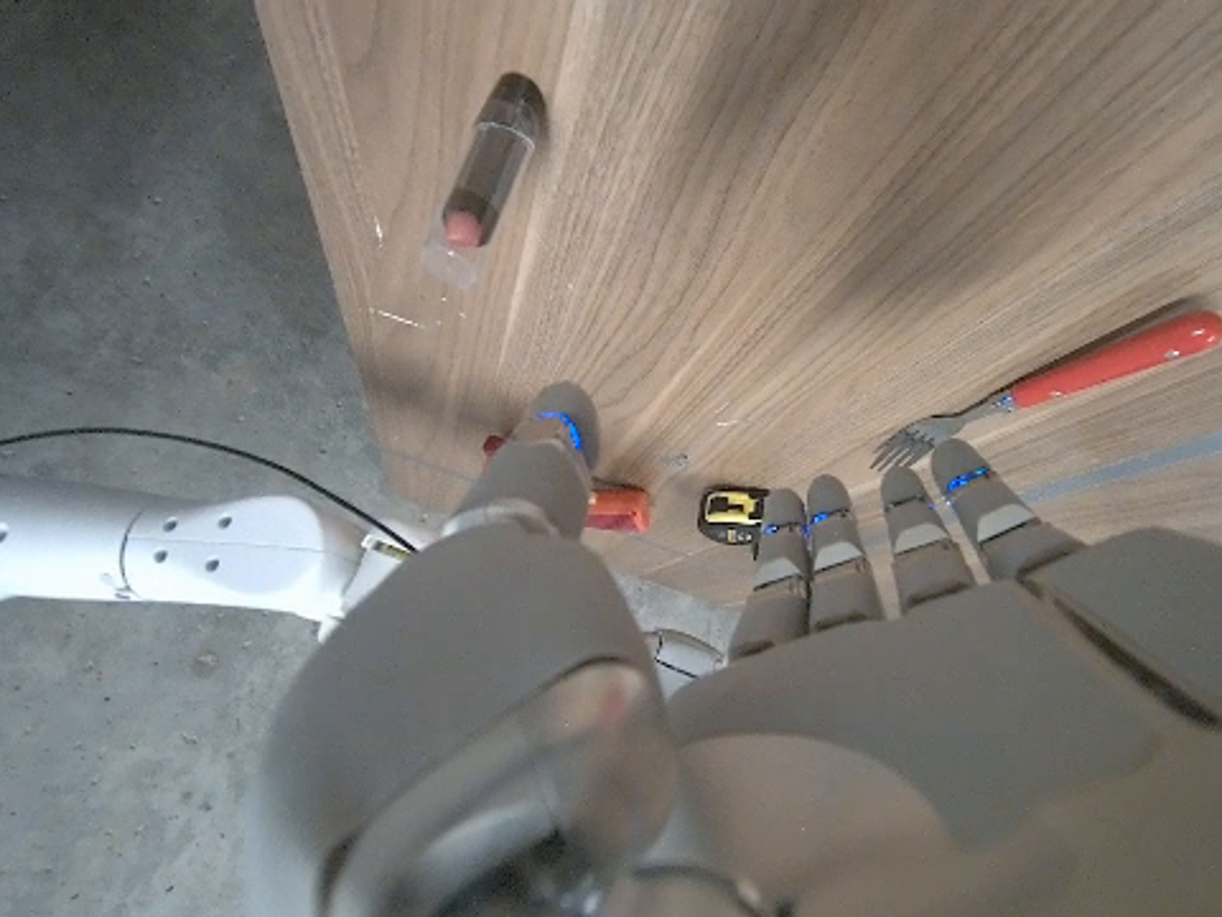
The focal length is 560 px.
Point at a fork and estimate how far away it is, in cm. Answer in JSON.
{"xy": [1187, 334], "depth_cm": 21.8}
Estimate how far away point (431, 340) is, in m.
0.39
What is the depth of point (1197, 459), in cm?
31.4
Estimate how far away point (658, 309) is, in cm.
30.6
